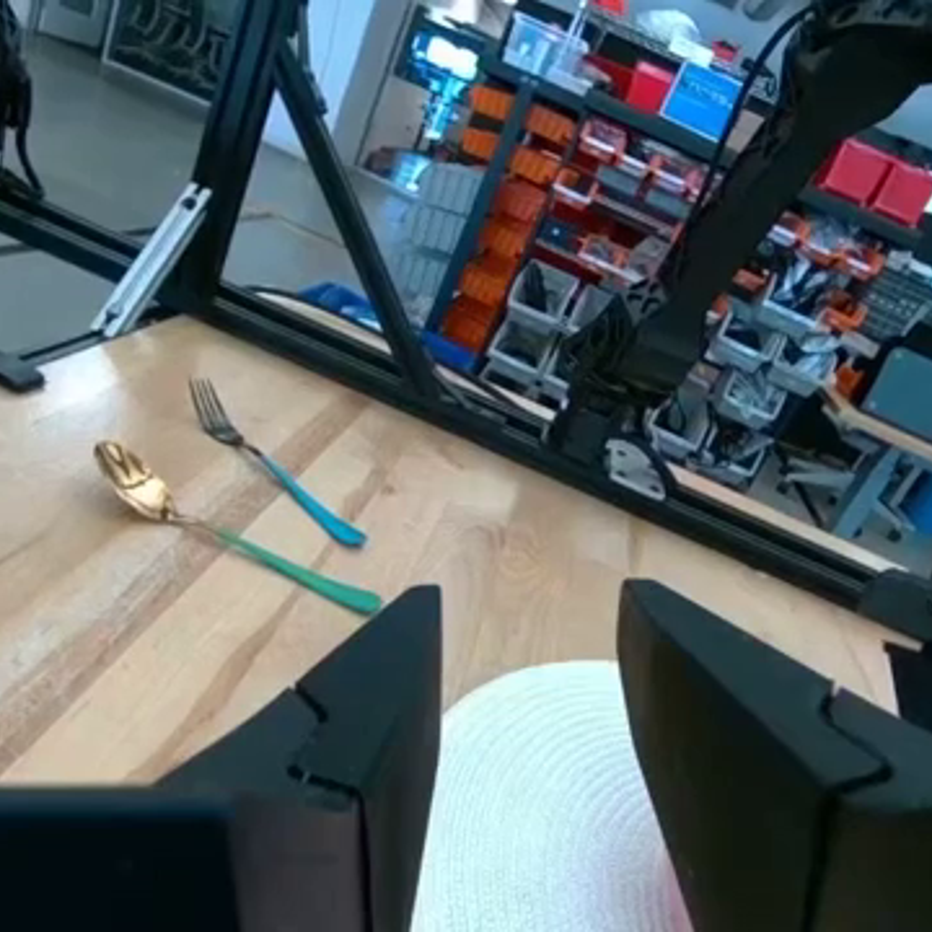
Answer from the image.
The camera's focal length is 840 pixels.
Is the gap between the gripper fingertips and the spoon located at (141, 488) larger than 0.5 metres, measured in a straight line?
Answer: nope
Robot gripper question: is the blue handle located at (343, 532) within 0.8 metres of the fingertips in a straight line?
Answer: yep
